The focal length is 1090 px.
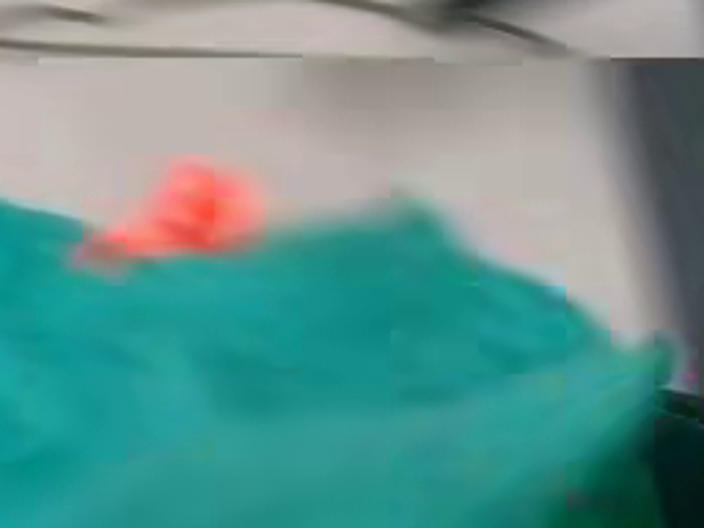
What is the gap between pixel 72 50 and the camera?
455mm

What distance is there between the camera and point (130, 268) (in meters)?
0.292

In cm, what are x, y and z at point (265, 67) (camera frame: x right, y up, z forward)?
(-3.6, 7.8, 43.8)

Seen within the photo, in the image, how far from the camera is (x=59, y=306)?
0.277m

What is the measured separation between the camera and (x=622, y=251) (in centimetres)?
33.6

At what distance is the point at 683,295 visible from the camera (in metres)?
0.324

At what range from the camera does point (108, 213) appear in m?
0.352

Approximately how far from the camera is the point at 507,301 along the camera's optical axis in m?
0.297

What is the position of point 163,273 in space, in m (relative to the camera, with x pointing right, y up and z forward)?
(-0.051, -0.003, 0.290)

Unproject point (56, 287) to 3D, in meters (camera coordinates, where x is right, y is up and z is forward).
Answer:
(-0.079, -0.006, 0.283)

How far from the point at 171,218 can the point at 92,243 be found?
2.5 centimetres

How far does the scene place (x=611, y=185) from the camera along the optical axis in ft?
1.204

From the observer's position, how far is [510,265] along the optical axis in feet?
1.081
